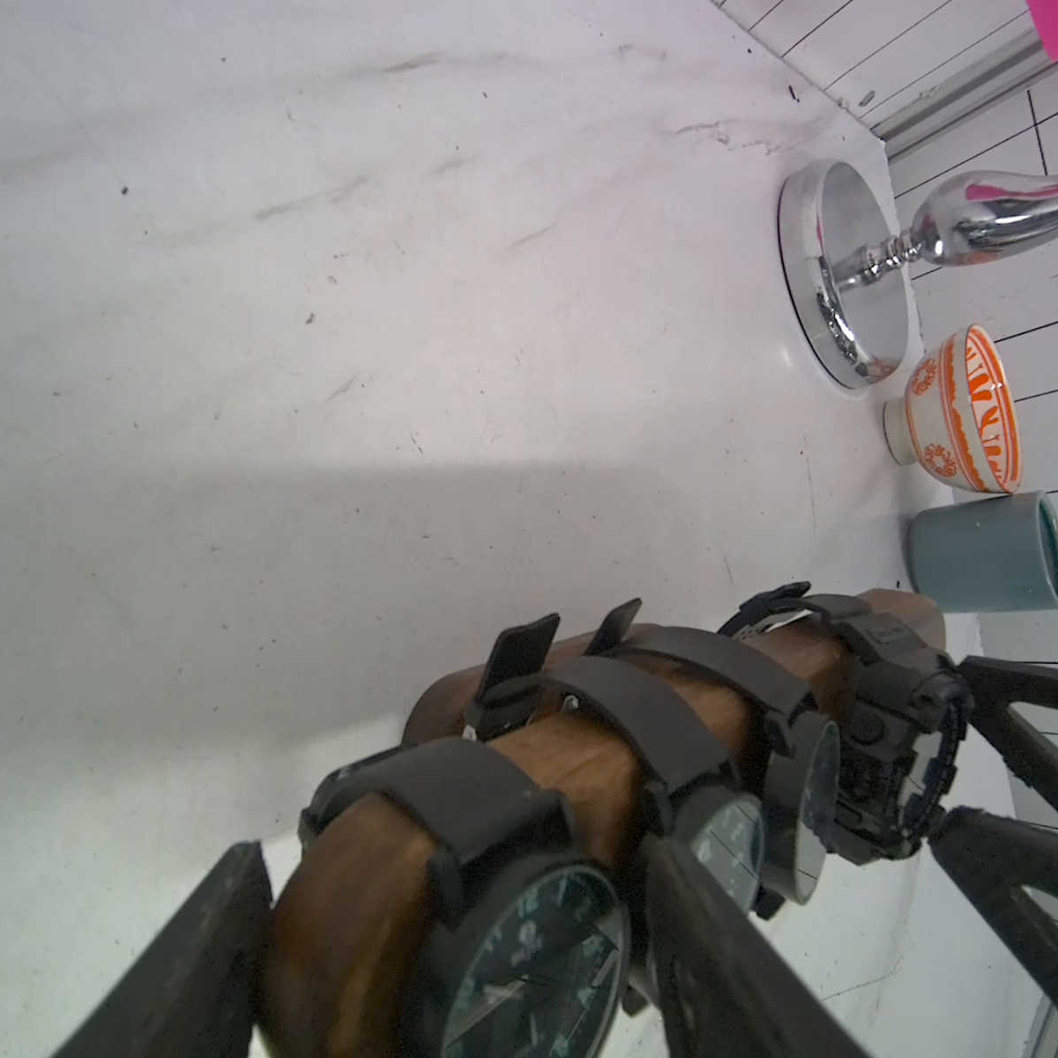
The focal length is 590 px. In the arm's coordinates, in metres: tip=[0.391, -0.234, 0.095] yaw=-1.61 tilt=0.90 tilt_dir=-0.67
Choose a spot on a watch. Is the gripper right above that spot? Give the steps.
Watch: at (514, 986)
Spot straight below the gripper: (446, 867)
Error right in the picture ≈ -0.003 m
Error up in the picture ≈ -0.008 m
Picture right, in the arm's axes = (cos(yaw), sin(yaw)) = (cos(-1.61), sin(-1.61)) = (-0.039, -0.999)
Picture up, in the arm's axes = (-sin(yaw), cos(yaw)) = (0.999, -0.039)
Move = error right * picture right + error up * picture up = -0.003 * (-0.039, -0.999) + (-0.008) * (0.999, -0.039) = (-0.008, 0.003) m
Goal = tip + move = (0.391, -0.234) + (-0.008, 0.003) = (0.383, -0.231) m
Length of the move = sqrt((-0.008)^2 + 0.003^2) = 0.009 m
Lined up (within 0.02 m)? 0.009 < 0.02, so yes
